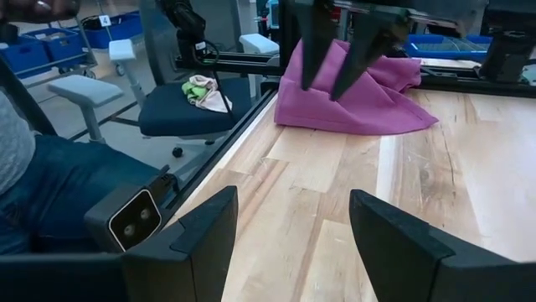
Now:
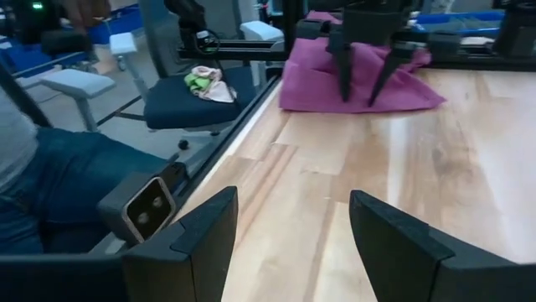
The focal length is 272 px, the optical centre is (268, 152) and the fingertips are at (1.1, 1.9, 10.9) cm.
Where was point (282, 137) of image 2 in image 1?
[273, 152]
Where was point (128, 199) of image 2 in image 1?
[115, 211]
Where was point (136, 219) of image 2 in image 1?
[122, 231]
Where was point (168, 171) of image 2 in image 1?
[157, 183]
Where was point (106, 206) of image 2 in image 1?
[93, 218]
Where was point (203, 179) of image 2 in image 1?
[192, 191]
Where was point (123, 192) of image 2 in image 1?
[110, 203]
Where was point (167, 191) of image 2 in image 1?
[154, 204]
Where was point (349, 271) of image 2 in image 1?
[332, 291]
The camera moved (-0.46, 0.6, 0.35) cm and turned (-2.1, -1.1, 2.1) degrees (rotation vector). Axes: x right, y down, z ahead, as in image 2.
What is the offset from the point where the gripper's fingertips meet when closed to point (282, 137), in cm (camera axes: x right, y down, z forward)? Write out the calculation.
Match in image 1: (273, 152)
Lens distortion: small
Without the rotation = (273, 152) rotated by (2.1, 1.1, -2.1) degrees = (278, 142)
Shift in y = 142 - 137 = 5 px, too small to triangulate
Depth by eye ≈ 34.1 cm
Right of the camera = (x - centre x) * depth / focal length = (282 - 268) * 34.1 / 272 = 1.8 cm
Down from the camera = (y - centre y) * depth / focal length = (137 - 152) * 34.1 / 272 = -1.9 cm
From the fingertips = (right, down, depth) - fingertips = (1.8, -1.9, 34.1) - (1.1, 1.9, 10.9) = (0.7, -3.8, 23.2) cm
Between the fingers? no
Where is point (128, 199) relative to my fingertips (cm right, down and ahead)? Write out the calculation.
Match in image 1: (115, 211)
Lens distortion: small
Without the rotation = (115, 211) rotated by (2.1, 1.1, -2.1) degrees = (125, 205)
Shift in y = 205 - 199 = 6 px, too small to triangulate
Depth by eye ≈ 20.3 cm
Right of the camera ≈ -10.6 cm
Down from the camera ≈ 3.5 cm
From the fingertips = (right, down, depth) - fingertips = (-10.6, 3.5, 20.3) - (1.1, 1.9, 10.9) = (-11.7, 1.6, 9.4) cm
Between the fingers? no
